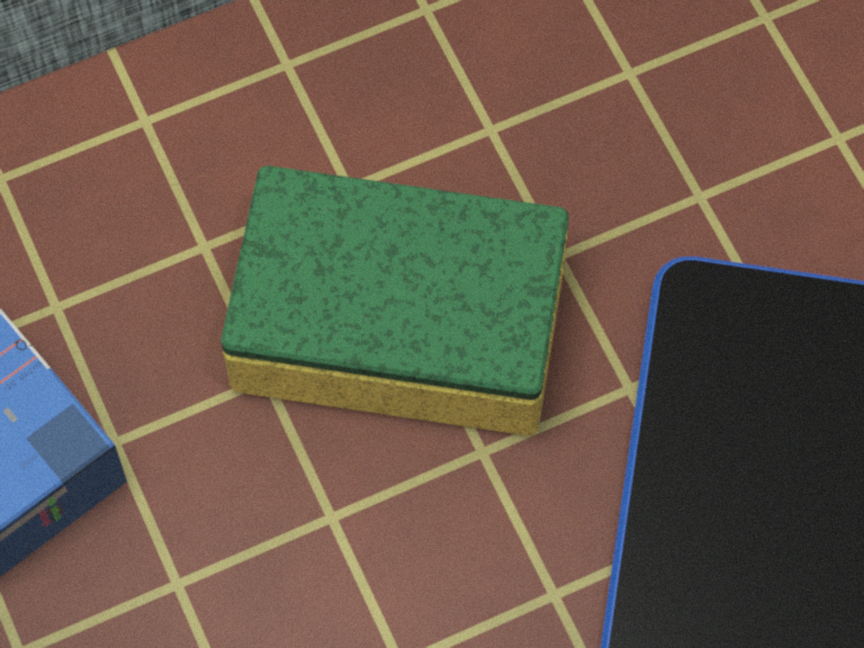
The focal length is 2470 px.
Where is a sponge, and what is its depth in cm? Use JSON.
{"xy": [396, 300], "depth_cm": 65.7}
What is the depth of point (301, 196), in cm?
67.1
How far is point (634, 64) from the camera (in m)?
0.724
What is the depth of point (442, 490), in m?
0.669
